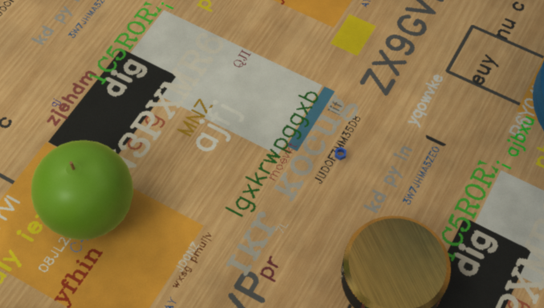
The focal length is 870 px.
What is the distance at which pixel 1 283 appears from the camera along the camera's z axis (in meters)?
0.71

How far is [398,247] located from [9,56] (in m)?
0.40

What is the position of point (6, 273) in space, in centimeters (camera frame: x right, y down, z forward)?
(-21.7, 9.7, 71.5)

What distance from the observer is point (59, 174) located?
67.5cm

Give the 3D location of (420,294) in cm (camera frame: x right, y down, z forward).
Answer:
(11.5, 10.9, 66.9)

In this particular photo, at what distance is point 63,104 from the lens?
0.79 meters

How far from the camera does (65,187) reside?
0.67 metres

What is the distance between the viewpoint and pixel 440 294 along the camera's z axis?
0.67 meters

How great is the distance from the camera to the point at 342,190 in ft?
2.46

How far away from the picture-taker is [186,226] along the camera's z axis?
73.4 cm

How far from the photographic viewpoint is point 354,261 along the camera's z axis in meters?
0.68

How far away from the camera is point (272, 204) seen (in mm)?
744

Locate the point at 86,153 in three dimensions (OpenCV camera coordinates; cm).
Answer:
(-14.6, -0.1, 68.6)
